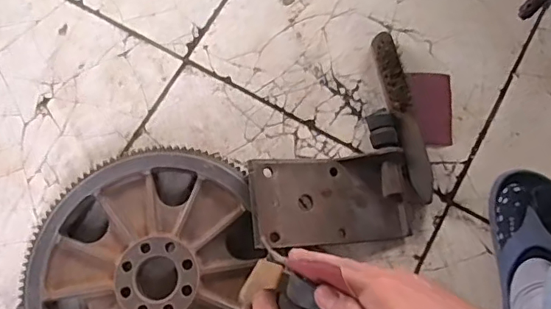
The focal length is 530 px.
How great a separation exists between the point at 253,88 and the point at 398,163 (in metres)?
0.222

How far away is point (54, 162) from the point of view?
28.25 inches

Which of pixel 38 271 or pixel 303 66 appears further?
pixel 303 66

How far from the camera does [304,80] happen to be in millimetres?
733

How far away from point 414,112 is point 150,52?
1.223 ft

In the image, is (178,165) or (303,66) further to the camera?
(303,66)

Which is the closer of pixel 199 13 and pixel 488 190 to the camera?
pixel 488 190

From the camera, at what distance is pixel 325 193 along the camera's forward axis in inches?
25.89

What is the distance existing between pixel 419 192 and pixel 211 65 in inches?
13.03

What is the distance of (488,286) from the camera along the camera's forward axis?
2.136 feet

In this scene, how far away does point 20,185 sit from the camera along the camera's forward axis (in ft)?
2.332

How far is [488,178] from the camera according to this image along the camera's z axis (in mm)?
686

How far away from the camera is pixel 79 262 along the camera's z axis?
64.1 cm

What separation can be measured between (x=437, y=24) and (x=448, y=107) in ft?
0.407

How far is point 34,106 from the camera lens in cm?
73.9

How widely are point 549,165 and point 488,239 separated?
0.424ft

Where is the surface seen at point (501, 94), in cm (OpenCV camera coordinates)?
(30.5, -8.1, 71.8)

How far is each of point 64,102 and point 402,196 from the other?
0.477m

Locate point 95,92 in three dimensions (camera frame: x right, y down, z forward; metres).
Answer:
(-0.250, -0.087, 0.739)

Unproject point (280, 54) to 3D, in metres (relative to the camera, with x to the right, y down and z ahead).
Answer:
(0.007, -0.140, 0.746)

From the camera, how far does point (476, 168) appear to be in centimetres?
69.2
